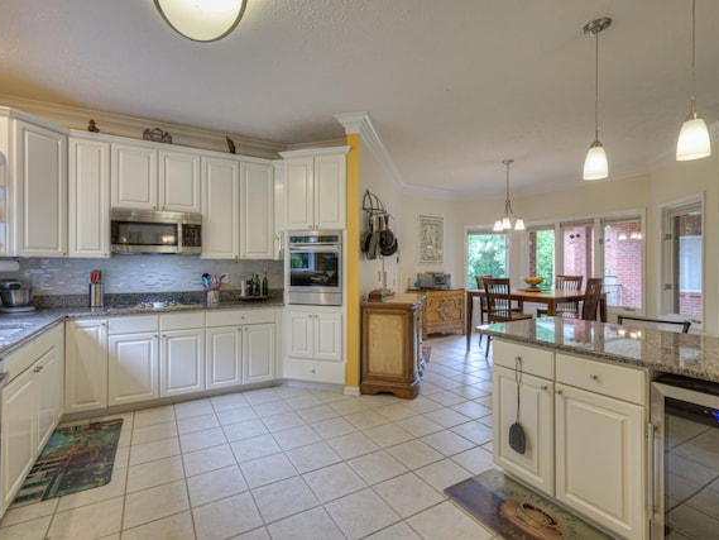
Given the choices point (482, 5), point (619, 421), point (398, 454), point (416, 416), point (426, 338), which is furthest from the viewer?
point (426, 338)

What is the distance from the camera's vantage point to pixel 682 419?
1361mm

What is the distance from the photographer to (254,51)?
232 centimetres

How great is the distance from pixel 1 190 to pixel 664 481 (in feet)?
14.1

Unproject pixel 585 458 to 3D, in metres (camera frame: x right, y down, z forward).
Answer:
(1.07, 0.89, 1.68)

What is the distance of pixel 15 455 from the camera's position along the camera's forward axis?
1798mm

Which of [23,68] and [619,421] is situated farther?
[23,68]

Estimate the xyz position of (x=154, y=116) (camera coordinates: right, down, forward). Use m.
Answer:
(-1.98, -1.48, 3.34)

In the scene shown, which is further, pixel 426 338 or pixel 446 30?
pixel 426 338

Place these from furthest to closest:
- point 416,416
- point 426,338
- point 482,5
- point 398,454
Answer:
point 426,338 > point 416,416 > point 398,454 > point 482,5

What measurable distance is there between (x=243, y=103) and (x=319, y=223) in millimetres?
1253

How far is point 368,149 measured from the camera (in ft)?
12.3

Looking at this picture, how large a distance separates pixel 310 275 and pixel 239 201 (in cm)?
108

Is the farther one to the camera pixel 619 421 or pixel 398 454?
pixel 398 454

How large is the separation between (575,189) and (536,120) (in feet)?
9.23

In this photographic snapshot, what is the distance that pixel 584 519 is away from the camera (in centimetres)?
174

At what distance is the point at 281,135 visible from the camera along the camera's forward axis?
3857 millimetres

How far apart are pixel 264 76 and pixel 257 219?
1461 millimetres

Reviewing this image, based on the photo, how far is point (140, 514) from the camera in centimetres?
178

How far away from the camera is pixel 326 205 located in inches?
136

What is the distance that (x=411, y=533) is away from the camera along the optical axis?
1686mm

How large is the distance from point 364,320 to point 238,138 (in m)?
2.46

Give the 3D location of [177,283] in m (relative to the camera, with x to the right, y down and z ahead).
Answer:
(-1.90, 0.14, 3.61)
